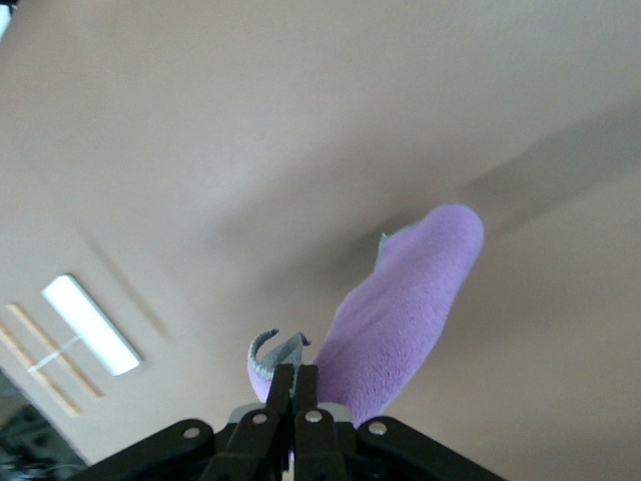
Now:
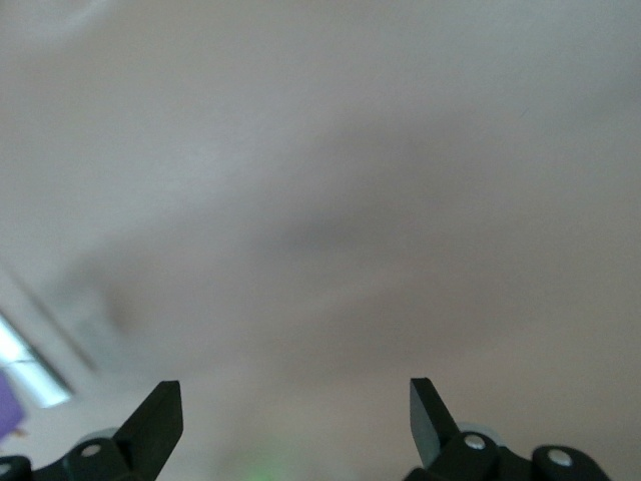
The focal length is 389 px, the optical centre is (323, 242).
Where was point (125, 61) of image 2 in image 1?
out of view
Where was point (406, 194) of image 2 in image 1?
[505, 98]
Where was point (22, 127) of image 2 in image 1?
[99, 81]
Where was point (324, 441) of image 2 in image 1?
[405, 394]
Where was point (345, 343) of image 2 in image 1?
hidden
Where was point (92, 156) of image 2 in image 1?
[167, 102]
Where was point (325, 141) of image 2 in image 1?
[414, 49]
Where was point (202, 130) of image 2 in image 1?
[281, 56]
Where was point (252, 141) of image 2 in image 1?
[334, 60]
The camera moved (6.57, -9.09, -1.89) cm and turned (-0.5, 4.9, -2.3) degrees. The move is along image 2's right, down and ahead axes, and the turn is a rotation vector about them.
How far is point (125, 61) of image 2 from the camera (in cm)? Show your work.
Match in image 1: out of view, so can't triangulate
Estimated depth ≈ 45.9 cm
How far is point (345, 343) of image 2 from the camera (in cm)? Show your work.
Match in image 1: hidden, so can't triangulate
Estimated depth ≈ 53.2 cm
